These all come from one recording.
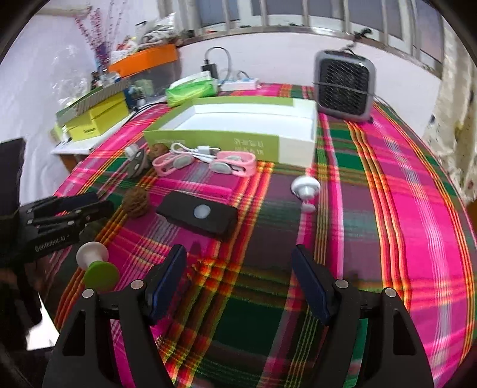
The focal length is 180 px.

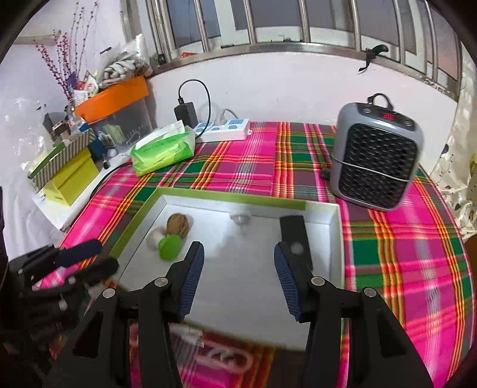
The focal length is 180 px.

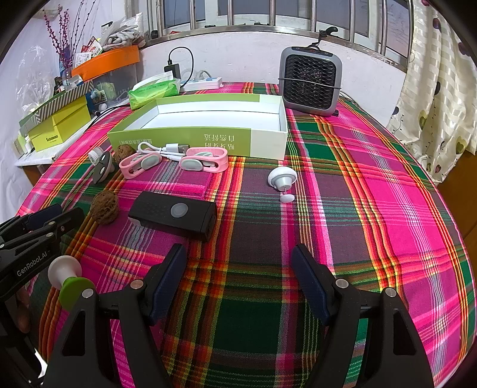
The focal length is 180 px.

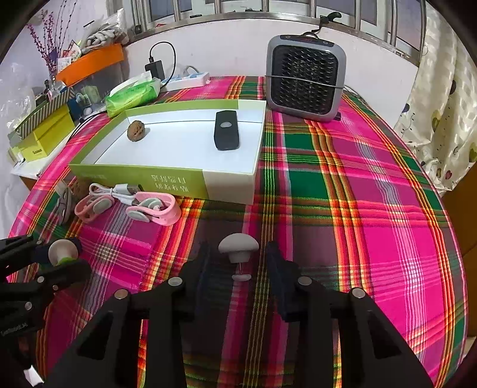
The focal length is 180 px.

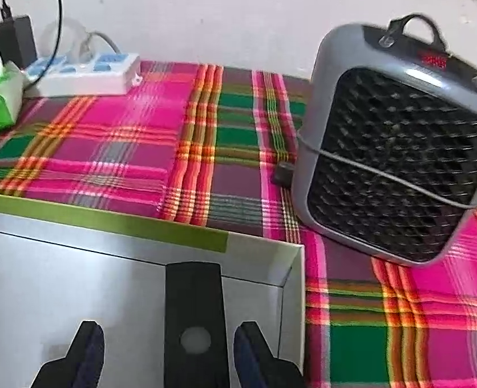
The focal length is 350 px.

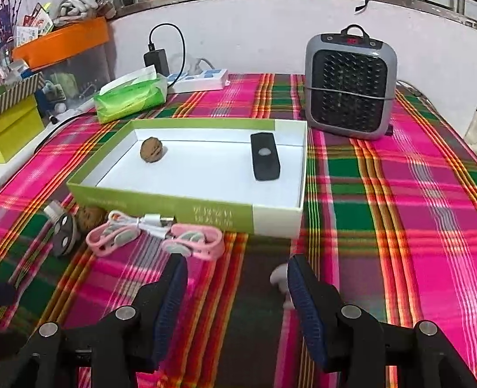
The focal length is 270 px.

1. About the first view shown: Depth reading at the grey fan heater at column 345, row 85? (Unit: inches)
About 9.0 inches.
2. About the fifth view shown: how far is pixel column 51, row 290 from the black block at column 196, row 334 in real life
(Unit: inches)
About 3.5 inches.
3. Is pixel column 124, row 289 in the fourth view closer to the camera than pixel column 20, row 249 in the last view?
Yes.
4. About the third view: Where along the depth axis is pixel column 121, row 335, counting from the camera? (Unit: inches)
About 3.0 inches.
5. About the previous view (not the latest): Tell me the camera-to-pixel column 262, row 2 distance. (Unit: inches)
About 16.3 inches.
